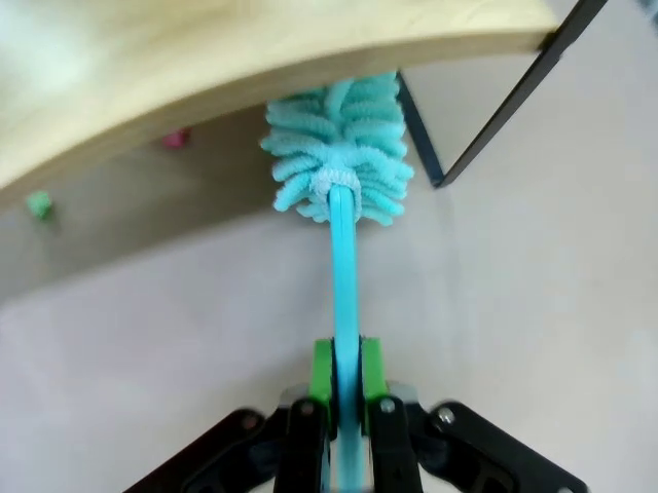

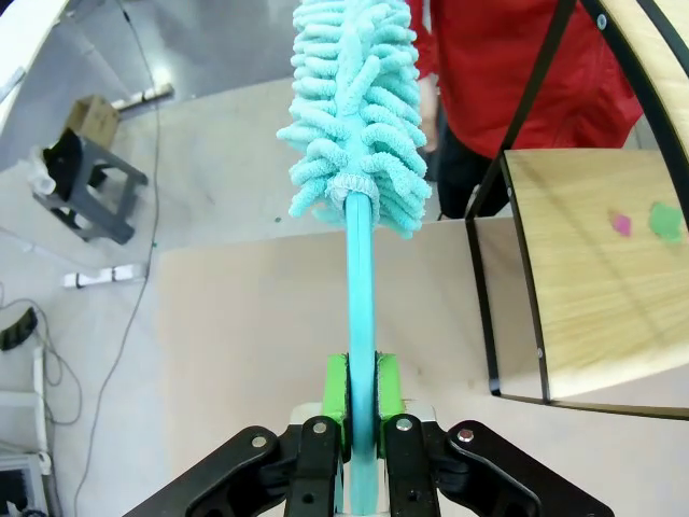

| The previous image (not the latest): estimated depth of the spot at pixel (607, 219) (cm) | 24.1 |
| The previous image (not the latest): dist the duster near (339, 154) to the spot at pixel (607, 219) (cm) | 23.4 |
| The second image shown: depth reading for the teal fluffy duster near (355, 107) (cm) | 15.0 |
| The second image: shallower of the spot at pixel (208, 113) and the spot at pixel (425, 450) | spot at pixel (425, 450) |
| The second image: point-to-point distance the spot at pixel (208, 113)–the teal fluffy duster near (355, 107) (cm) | 181.1 |
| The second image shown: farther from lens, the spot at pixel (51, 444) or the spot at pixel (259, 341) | spot at pixel (51, 444) |
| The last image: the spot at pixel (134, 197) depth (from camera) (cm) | 155.1 |
